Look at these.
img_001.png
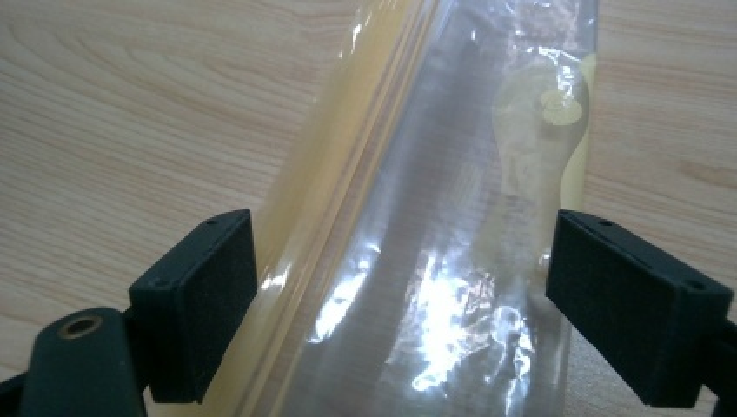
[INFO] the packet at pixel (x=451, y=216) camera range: 4.6 inches
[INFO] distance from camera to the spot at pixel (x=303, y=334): 4.0 inches
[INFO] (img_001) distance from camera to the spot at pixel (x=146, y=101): 5.4 inches
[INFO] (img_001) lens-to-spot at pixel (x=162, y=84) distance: 5.6 inches
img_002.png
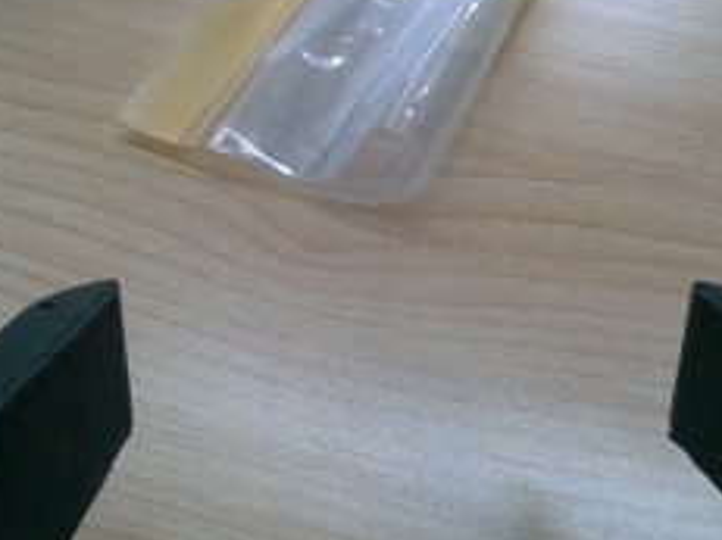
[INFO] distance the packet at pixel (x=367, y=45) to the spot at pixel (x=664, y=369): 4.8 inches
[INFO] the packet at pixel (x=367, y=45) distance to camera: 8.0 inches
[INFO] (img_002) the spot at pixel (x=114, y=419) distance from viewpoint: 3.6 inches
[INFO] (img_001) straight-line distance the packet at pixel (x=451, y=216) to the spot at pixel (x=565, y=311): 1.6 inches
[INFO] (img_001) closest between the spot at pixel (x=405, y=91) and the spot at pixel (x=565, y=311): the spot at pixel (x=565, y=311)
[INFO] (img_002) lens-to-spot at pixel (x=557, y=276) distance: 6.4 inches
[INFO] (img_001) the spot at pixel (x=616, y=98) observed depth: 5.5 inches
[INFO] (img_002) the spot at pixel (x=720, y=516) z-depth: 5.3 inches
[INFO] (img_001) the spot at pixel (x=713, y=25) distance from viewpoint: 6.2 inches
